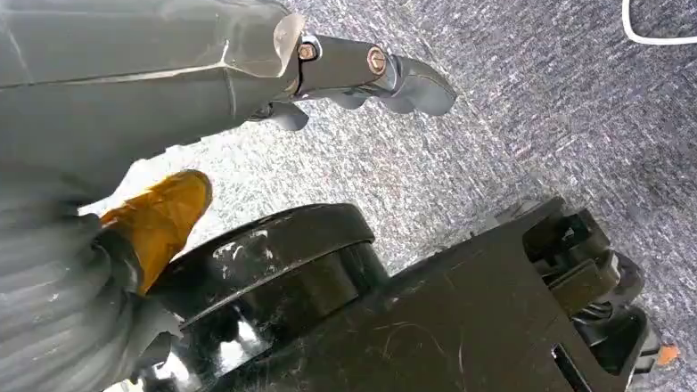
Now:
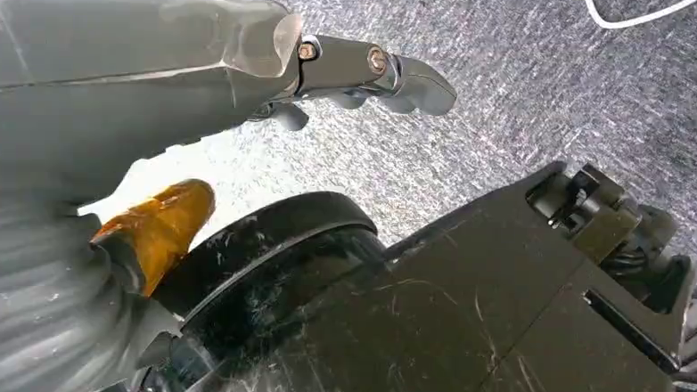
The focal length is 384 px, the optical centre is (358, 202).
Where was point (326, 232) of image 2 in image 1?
[331, 252]
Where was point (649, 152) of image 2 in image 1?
[631, 175]
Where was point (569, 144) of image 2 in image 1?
[562, 149]
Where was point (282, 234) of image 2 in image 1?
[290, 255]
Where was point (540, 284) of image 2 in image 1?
[518, 336]
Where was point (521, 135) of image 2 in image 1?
[519, 128]
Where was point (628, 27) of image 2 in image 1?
[654, 45]
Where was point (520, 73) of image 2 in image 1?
[535, 64]
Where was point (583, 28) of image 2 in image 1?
[610, 35]
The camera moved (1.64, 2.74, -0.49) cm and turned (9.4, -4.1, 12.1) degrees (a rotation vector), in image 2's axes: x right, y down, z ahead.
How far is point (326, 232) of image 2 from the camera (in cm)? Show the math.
Match in image 1: (331, 252)
Lens distortion: small
Corrected for the turn = (331, 252) rotated by (-9.4, 4.1, -12.1) degrees = (376, 319)
Shift in y = 319 − 232 = 87 px
Pixels from centre = 319 − 202 = 117 px
Depth = (focal length × move down − pixels from centre × move ahead) / shift = (384 × 2.74 − 117 × (-0.49)) / 87 = (1052.16 − (-57.33)) / 87 = 1109.49 / 87 = 12.8 cm
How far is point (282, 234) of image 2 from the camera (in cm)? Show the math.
Match in image 1: (290, 255)
Lens distortion: small
Corrected for the turn = (290, 255) rotated by (-9.4, 4.1, -12.1) degrees = (335, 331)
Shift in y = 331 − 234 = 97 px
Pixels from centre = 331 − 202 = 129 px
Depth = (focal length × move down − pixels from centre × move ahead) / shift = (384 × 2.74 − 129 × (-0.49)) / 97 = (1052.16 − (-63.21)) / 97 = 1115.37 / 97 = 11.5 cm
